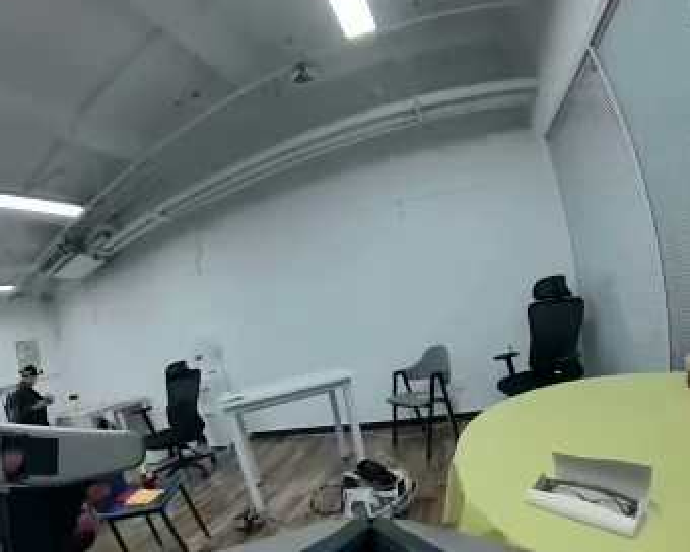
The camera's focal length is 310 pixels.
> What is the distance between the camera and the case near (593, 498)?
0.9 ft
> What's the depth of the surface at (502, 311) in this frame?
8.2 ft
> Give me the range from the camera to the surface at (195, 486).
6.9 ft
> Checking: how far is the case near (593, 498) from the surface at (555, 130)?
9.1 ft
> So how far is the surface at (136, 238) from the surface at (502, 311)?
14.8 ft
